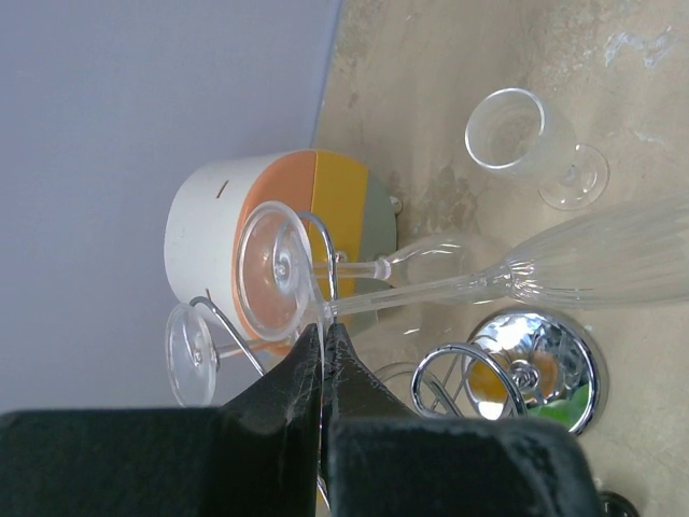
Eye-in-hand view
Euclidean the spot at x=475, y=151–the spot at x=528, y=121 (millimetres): 45
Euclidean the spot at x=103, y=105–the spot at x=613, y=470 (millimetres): 686
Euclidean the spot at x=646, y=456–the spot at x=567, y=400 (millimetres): 76
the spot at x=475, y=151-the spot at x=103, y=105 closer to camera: spot at x=475, y=151
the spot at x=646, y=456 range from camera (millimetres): 377
